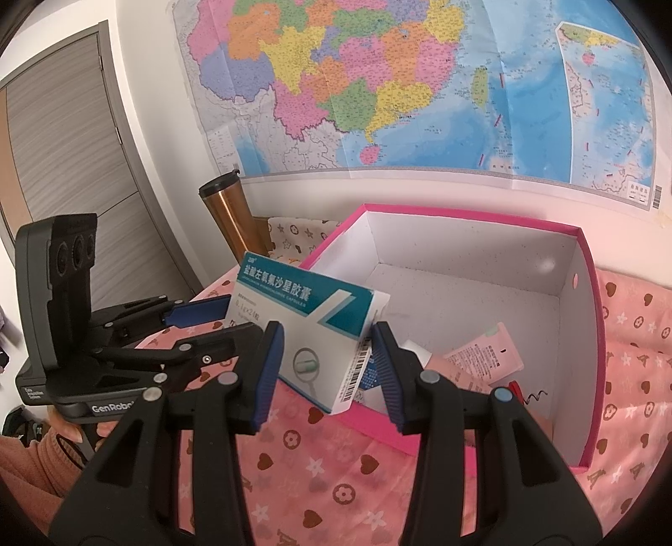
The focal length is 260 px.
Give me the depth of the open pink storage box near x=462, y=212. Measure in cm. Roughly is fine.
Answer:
27 cm
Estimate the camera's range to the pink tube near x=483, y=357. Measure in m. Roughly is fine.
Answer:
0.18 m
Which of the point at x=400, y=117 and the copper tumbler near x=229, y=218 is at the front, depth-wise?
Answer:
the point at x=400, y=117
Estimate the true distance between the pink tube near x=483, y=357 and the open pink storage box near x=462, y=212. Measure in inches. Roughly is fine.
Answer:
7 in
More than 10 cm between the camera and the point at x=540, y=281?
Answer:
yes
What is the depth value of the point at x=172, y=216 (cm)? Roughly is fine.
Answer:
123 cm
